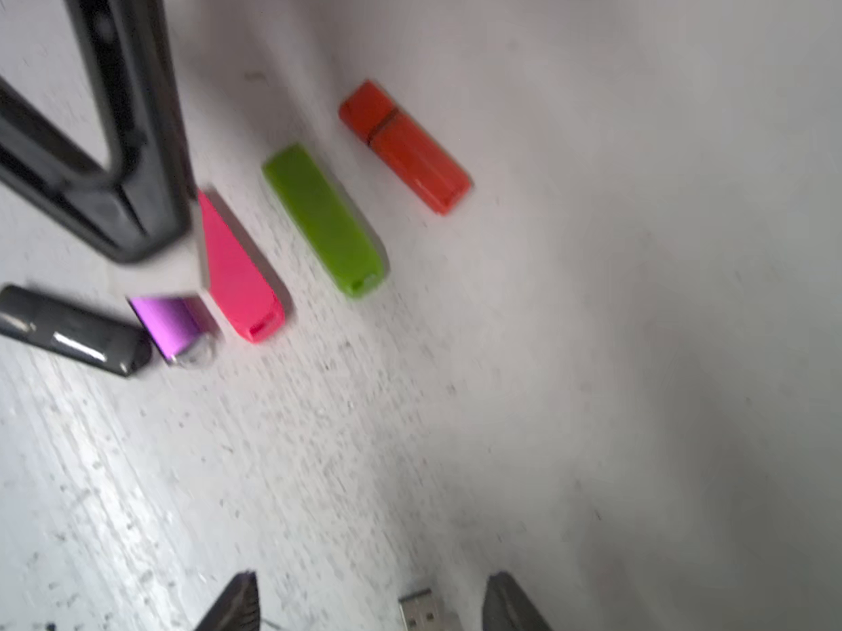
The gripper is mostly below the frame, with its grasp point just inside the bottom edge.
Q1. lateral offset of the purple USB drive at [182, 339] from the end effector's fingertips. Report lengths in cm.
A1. left: 6.5 centimetres

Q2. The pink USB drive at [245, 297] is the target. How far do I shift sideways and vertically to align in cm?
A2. left: 4.4 centimetres, up: 2.9 centimetres

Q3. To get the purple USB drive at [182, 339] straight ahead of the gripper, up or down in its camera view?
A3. up

